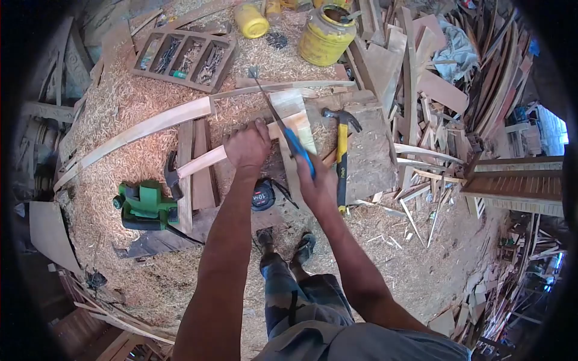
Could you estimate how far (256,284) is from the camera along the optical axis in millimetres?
1212

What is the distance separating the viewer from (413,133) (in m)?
0.884

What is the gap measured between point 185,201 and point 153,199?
0.099 m

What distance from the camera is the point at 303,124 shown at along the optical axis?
1.555 ft

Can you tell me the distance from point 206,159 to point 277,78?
344mm

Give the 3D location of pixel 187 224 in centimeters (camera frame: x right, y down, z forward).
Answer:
(-30.8, 11.4, 46.1)

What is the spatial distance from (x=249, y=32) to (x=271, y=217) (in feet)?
1.972

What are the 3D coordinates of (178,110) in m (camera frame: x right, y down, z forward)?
(-0.287, -0.186, 0.365)

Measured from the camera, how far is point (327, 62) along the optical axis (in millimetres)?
504

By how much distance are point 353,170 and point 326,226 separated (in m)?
0.269

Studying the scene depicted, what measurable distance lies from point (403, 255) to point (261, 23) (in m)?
1.813

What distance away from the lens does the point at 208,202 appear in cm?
47.3

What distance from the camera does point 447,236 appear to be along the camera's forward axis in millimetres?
1396

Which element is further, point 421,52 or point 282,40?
point 421,52

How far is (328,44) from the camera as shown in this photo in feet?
1.343

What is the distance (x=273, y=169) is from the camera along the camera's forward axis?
0.539 metres

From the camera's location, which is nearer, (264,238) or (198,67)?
(198,67)

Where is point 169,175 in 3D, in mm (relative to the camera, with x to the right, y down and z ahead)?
(-340, -26, 421)

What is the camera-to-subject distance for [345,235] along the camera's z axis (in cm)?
36.5

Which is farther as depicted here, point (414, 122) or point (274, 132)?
point (414, 122)

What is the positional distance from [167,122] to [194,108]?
90 mm

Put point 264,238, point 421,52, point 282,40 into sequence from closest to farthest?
point 282,40 < point 421,52 < point 264,238

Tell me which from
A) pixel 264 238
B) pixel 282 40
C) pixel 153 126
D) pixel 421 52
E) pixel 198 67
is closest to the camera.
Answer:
pixel 153 126
